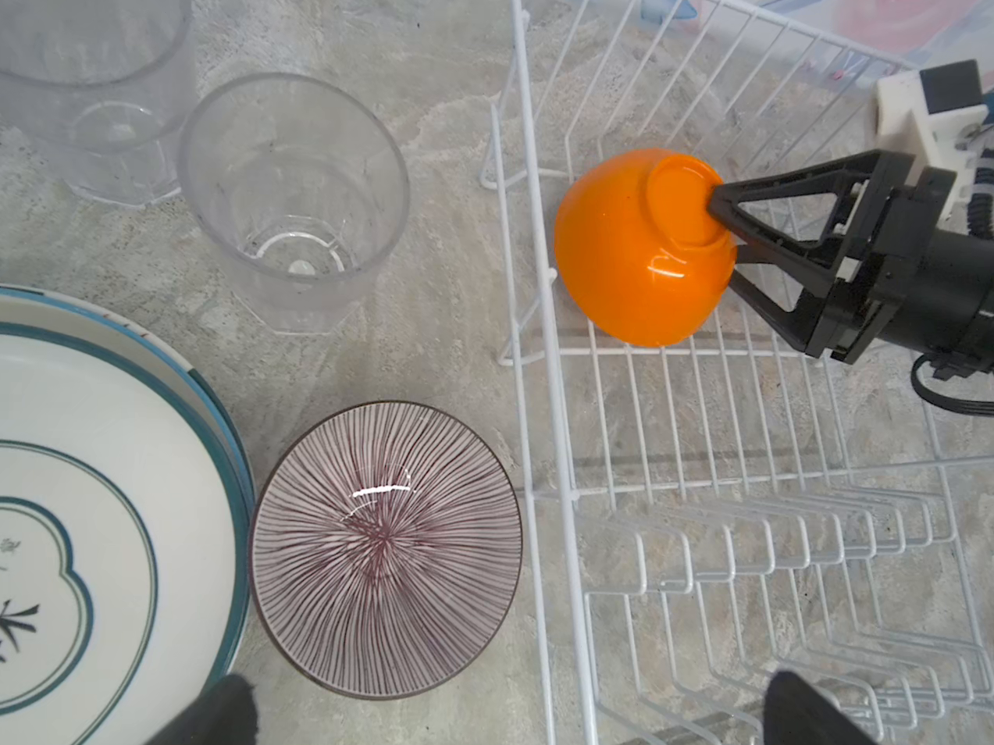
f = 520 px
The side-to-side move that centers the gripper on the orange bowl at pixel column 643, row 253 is 7.7 cm to the right.
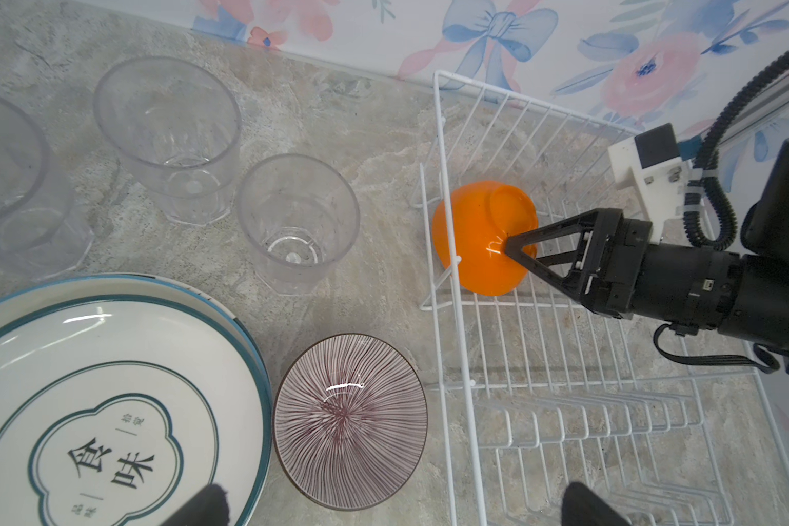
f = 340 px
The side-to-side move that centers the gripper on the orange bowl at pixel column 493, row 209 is 9.6 cm to the right.
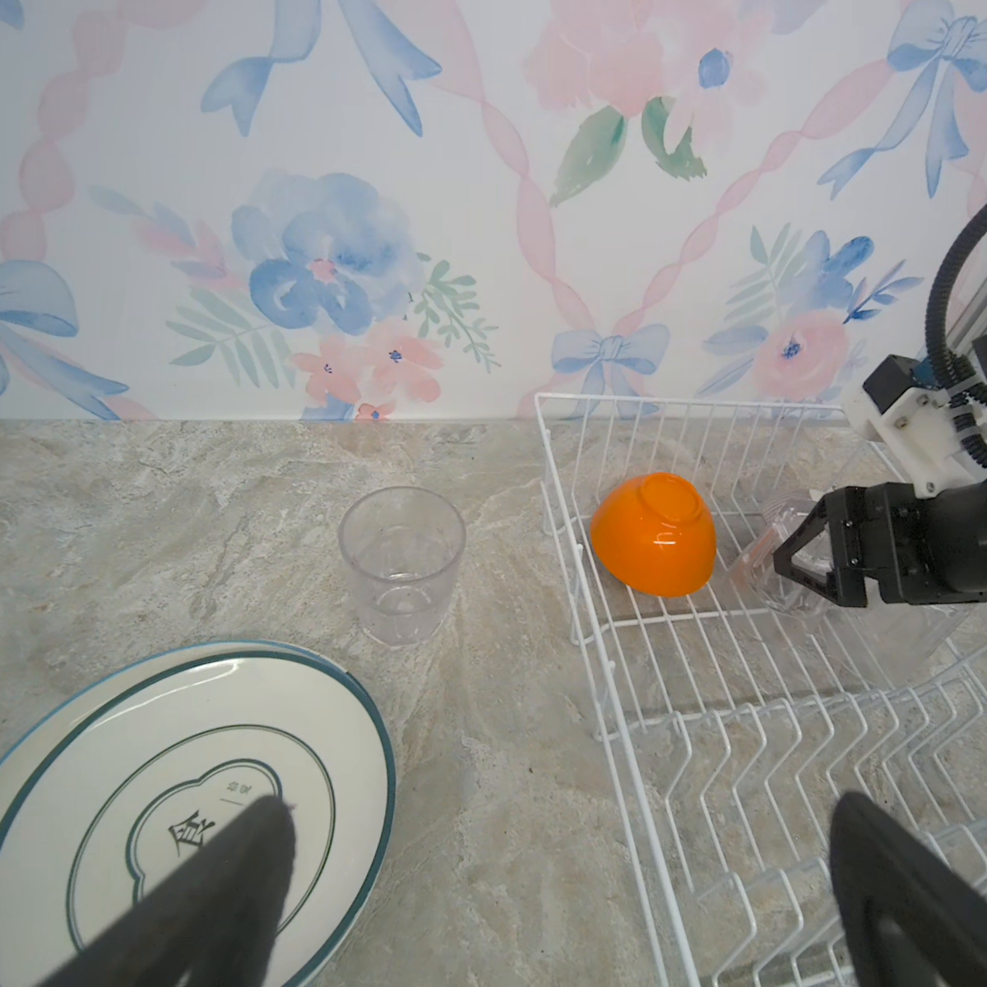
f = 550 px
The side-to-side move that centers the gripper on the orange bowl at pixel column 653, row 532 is 8.0 cm to the right.
